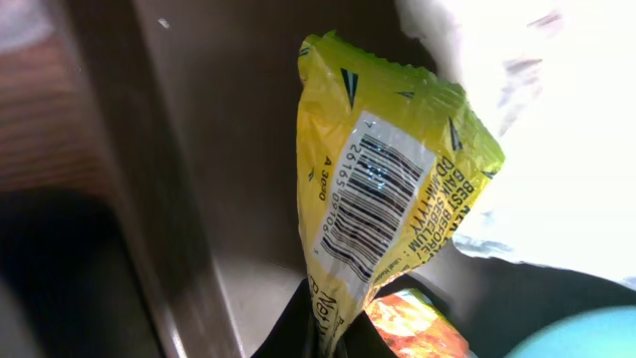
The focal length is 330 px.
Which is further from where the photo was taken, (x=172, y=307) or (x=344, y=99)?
(x=172, y=307)

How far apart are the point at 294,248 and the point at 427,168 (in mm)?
55

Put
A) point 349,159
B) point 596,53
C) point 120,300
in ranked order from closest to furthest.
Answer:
point 349,159, point 596,53, point 120,300

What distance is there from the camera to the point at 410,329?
0.102 metres

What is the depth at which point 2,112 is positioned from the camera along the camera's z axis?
9.4 centimetres

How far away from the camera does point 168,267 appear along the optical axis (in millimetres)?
104

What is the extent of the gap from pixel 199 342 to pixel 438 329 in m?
0.080

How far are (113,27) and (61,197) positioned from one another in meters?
0.053

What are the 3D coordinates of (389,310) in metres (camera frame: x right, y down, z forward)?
(0.023, 0.042, 0.103)

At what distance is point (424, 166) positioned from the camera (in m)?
0.061

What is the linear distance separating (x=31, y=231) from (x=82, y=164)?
2.9cm

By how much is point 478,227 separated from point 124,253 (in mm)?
111

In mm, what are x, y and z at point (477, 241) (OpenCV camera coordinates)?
(49, 19, 100)

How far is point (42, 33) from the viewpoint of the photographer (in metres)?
0.087

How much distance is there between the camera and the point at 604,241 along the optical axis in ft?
0.324

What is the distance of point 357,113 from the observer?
6.3 cm

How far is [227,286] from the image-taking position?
0.106 meters

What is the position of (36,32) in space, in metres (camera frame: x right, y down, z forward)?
(-0.075, -0.039, 0.086)

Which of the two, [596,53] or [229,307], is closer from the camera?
[596,53]

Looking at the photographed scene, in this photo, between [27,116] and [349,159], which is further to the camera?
[27,116]

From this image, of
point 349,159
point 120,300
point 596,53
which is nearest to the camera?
point 349,159

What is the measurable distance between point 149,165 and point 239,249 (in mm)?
36

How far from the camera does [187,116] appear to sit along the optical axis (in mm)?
93
